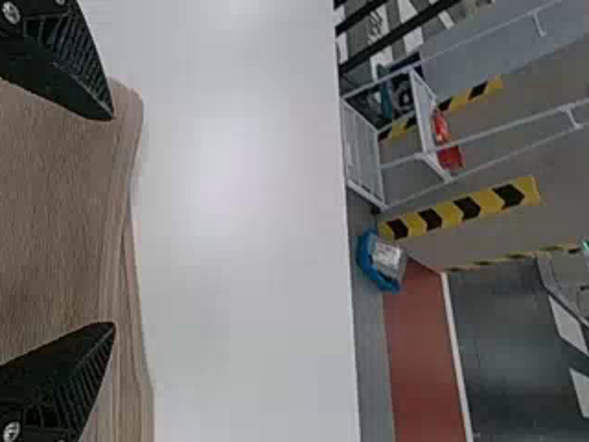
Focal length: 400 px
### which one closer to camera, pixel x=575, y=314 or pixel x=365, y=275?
pixel x=365, y=275

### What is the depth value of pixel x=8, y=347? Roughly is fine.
0.2 m

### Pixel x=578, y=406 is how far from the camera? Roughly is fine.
5.1 m

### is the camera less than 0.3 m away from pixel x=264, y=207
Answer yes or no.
no

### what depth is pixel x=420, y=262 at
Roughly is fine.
2.6 m

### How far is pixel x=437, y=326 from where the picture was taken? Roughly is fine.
2.6 m

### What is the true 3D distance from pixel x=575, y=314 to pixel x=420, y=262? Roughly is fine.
5.8 m

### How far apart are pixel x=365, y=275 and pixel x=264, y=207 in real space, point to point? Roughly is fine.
1.8 m

